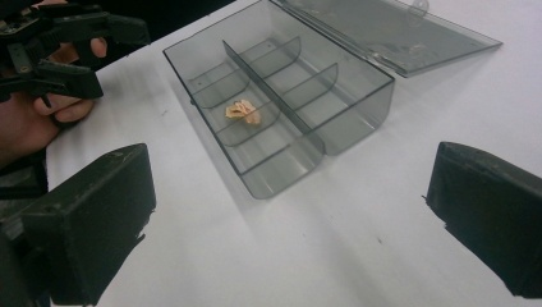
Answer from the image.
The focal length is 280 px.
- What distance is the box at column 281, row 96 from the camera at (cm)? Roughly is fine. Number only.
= 23
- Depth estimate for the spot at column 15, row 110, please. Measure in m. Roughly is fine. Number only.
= 0.27
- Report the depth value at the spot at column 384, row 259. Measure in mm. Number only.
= 164
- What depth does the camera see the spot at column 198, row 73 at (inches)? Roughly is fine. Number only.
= 12
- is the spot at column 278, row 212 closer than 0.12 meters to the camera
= No.
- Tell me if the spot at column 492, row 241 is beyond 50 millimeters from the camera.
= Yes.
